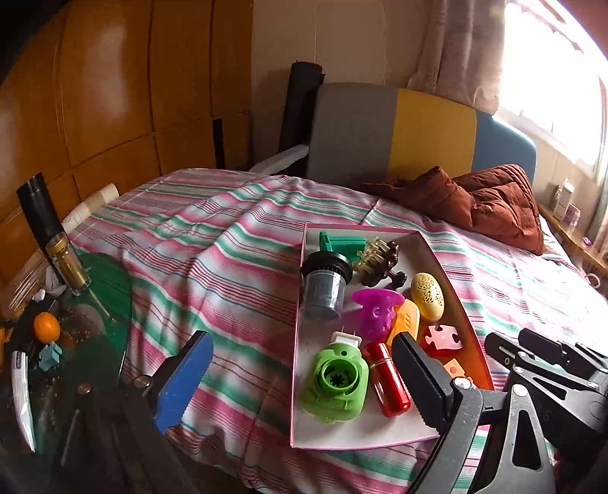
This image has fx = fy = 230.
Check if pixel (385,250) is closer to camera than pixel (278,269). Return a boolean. true
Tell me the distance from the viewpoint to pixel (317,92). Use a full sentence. Measured from the camera, pixel (317,92) is 87.6 cm away.
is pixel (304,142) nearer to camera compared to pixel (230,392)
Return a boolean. false
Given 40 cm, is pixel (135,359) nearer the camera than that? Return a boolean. true
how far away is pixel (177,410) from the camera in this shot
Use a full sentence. In camera coordinates, pixel (177,410) has a depth of 6.7 cm.
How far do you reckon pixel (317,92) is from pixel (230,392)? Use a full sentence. As the crow flies, pixel (317,92) to pixel (230,392) is 116.8 cm.
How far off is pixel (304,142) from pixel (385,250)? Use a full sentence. Taking depth into account, pixel (385,250) and pixel (304,142) are 99.0 cm apart.
